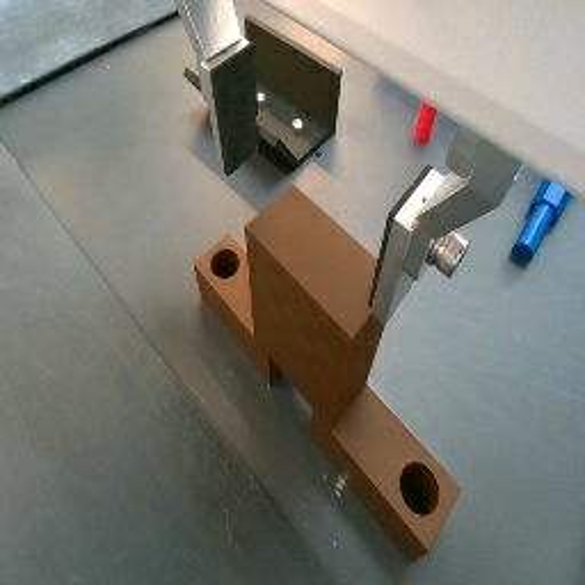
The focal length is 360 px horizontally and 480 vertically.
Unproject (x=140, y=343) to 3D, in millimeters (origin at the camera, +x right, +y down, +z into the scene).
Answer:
(-93, 25, 226)

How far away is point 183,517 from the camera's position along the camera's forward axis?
6.13 inches

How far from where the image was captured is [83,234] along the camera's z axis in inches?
11.34

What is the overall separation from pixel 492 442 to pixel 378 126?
0.799 ft

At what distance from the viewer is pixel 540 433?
21.9cm

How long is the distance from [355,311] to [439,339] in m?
0.141

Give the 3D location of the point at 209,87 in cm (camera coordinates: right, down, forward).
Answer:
(-3.0, -6.0, 13.9)

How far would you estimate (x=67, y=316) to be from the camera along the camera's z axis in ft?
0.678

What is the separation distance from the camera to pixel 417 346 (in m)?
0.246

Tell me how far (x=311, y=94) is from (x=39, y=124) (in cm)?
27.3

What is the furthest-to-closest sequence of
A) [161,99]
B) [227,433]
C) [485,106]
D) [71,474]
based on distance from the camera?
[161,99], [227,433], [71,474], [485,106]

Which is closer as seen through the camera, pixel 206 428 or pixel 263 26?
pixel 206 428

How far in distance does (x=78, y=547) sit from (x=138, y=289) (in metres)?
0.161

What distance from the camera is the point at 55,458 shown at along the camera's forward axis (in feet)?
0.468

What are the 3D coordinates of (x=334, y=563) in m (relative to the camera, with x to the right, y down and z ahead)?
(0.026, 0.107, 0.186)

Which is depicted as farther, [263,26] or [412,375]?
[263,26]

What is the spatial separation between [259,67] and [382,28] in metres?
0.334

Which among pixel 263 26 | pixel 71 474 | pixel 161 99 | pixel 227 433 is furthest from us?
pixel 161 99

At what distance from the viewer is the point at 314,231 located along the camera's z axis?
0.154m

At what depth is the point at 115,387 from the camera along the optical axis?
0.190m

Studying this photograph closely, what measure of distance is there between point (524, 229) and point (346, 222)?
0.139m

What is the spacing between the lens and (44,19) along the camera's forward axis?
15.12 inches

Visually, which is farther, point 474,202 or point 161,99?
point 161,99
